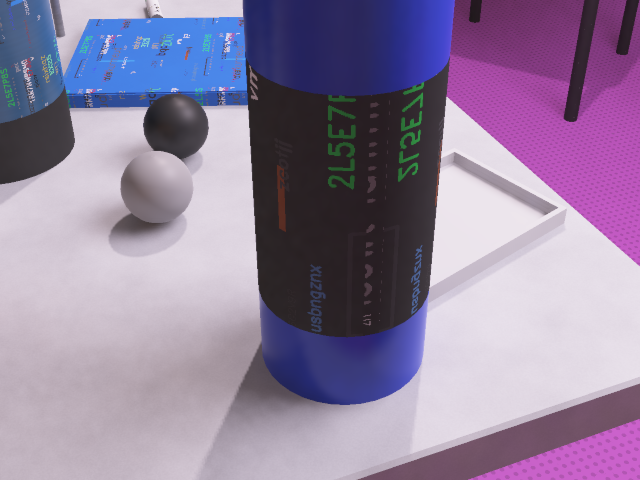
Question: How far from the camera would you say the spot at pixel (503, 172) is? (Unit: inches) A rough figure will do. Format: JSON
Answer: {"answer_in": 22}

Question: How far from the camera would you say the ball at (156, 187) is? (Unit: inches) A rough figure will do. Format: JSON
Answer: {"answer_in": 19}

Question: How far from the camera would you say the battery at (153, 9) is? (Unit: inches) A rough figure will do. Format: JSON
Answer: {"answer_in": 29}

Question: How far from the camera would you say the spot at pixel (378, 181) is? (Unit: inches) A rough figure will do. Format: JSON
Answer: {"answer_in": 13}

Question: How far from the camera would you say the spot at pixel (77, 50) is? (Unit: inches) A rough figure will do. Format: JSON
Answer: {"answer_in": 26}

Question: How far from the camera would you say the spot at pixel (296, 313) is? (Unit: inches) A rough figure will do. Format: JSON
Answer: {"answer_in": 15}

